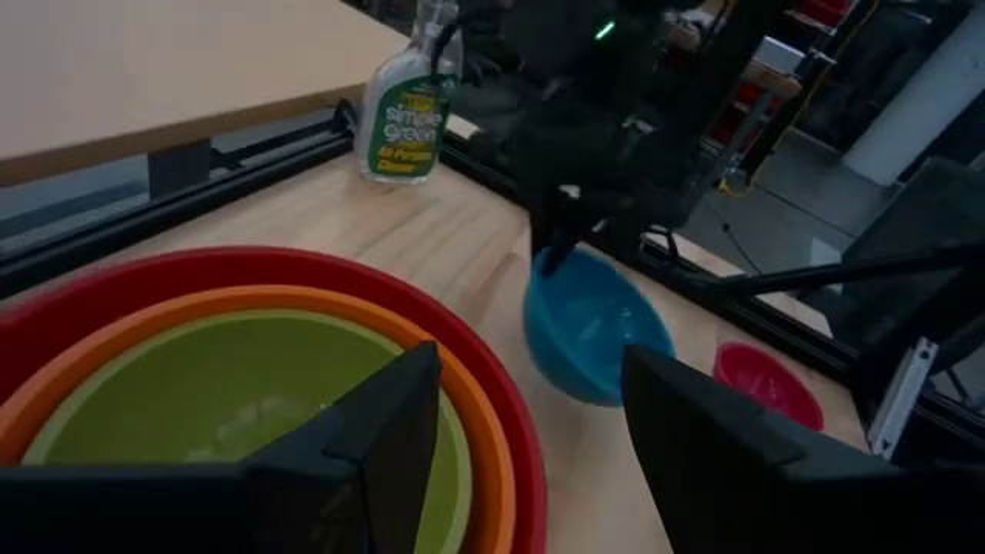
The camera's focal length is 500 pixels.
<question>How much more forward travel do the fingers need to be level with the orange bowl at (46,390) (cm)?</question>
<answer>7.9cm</answer>
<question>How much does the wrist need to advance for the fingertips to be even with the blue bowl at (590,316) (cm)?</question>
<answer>31.2cm</answer>
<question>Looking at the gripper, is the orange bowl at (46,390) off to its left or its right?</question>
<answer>left</answer>
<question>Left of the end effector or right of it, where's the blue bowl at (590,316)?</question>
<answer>right</answer>
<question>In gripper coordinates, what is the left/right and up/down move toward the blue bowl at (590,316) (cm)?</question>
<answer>right 7.2cm, then down 12.5cm</answer>
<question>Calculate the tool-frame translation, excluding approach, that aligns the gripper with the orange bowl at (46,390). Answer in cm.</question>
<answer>left 19.6cm, then down 5.6cm</answer>
